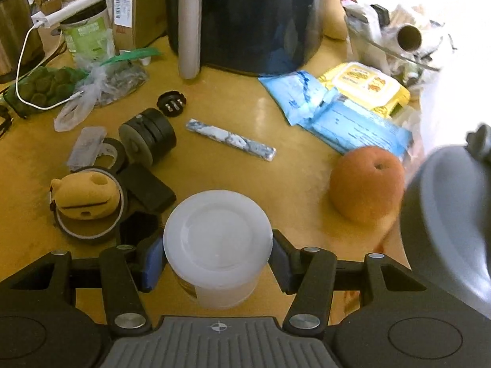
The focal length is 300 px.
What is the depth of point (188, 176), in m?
0.33
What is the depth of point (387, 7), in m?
0.49
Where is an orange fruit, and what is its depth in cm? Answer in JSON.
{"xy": [366, 182], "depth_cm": 24.7}
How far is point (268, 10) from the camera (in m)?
0.37
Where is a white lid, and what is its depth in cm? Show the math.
Location: (217, 241)
Edges: (178, 277), (265, 212)
Apparent span = √((265 − 178)² + (277 − 212)²) = 109 px
Real span ≈ 4.7 cm
Distance from the camera = focal length × real span / apparent span = 300 × 4.7 / 109 = 12.9 cm
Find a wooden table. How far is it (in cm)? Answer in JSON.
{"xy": [3, 206], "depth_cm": 31.2}
